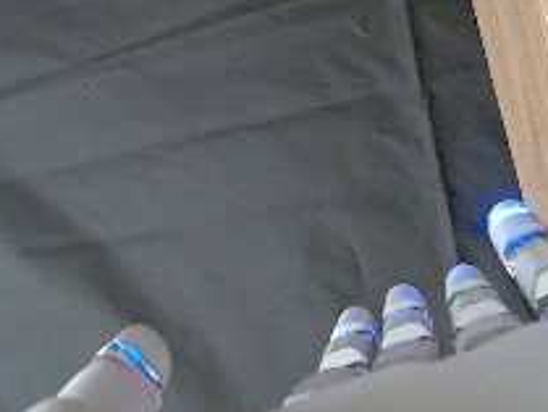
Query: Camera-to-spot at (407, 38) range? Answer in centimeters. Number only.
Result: 58.5
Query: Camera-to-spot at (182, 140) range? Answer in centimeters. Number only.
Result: 63.8
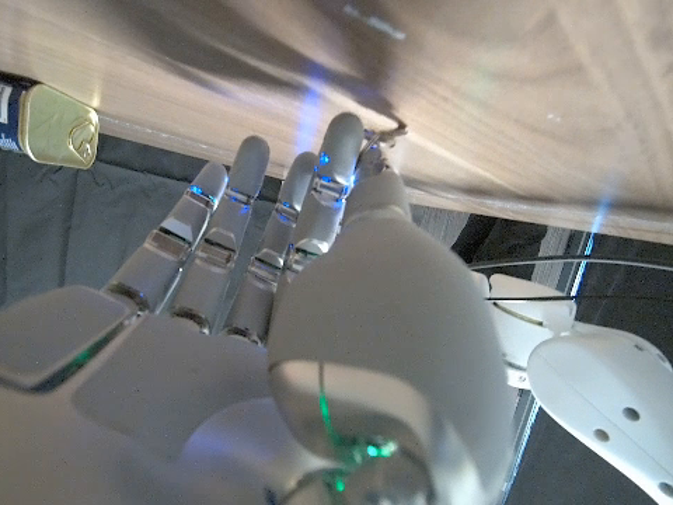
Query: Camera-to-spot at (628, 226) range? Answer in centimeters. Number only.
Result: 37.5
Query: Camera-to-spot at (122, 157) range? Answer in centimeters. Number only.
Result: 60.5
